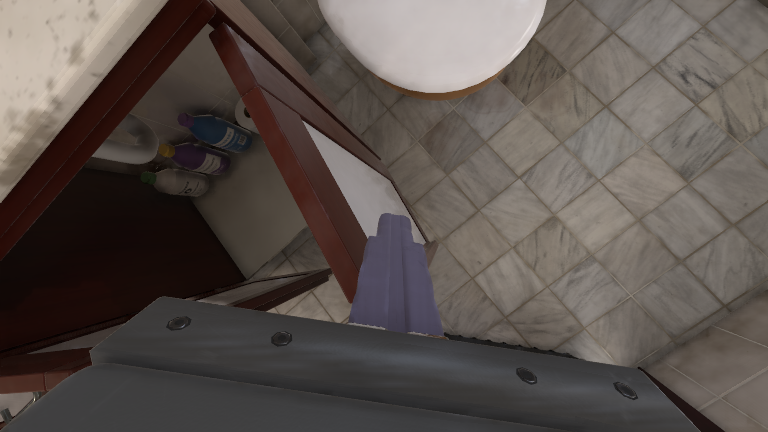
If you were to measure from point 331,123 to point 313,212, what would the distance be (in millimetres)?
268

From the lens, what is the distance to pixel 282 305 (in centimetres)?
103.9

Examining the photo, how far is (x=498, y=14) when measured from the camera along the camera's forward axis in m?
0.492

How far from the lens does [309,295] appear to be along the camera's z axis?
101.7 centimetres

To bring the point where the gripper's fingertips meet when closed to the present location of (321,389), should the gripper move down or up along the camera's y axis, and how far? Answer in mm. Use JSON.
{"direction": "down", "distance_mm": 25}

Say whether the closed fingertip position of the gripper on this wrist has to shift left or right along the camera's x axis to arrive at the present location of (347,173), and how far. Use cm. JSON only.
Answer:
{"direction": "left", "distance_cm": 5.5}

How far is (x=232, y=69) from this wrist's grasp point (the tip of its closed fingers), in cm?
19.9

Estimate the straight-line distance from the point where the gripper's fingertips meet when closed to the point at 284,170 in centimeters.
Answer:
10.5

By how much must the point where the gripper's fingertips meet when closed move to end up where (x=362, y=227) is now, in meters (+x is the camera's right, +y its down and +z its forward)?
(-0.030, 0.002, 0.105)

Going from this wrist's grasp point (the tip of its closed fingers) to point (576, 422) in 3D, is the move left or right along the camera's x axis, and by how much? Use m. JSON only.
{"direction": "right", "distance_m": 0.033}

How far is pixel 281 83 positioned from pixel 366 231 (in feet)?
0.611

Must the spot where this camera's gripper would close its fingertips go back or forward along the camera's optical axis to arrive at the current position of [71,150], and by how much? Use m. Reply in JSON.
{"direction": "forward", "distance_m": 0.044}

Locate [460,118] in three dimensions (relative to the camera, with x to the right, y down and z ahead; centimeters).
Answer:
(24.1, -30.8, 91.6)

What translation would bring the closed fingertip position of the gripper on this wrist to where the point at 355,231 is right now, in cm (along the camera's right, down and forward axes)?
(-3.3, 0.4, 6.3)

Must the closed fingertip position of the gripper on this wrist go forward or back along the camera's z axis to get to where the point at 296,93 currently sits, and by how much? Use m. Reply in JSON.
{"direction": "forward", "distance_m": 0.147}

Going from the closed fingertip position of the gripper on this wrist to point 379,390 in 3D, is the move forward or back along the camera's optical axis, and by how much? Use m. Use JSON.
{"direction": "back", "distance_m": 0.149}

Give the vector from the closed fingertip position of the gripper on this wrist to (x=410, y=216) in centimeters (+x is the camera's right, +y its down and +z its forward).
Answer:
(6.6, -0.9, 58.8)

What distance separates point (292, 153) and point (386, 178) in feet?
1.774

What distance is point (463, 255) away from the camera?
906mm

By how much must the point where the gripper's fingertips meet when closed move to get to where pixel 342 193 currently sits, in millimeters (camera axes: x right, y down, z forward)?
(-49, -33, 93)
